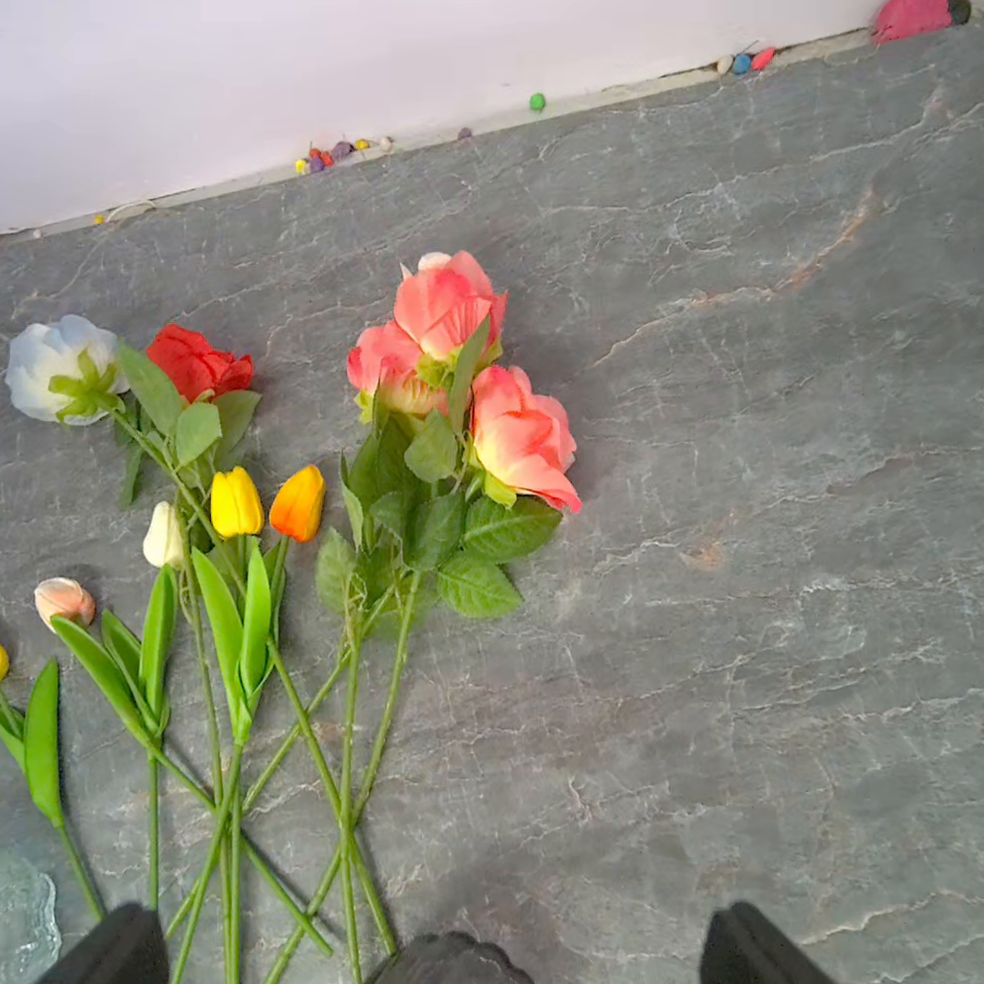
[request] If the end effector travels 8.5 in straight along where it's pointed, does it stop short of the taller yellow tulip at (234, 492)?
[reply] yes
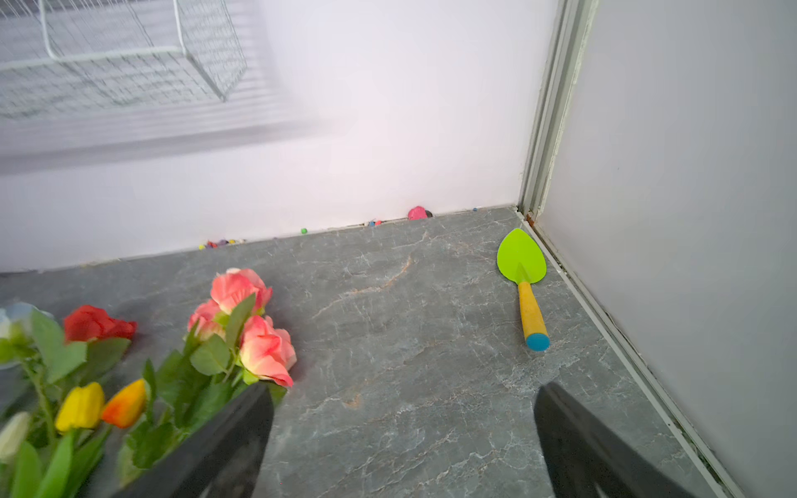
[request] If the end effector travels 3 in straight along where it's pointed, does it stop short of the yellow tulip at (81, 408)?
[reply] yes
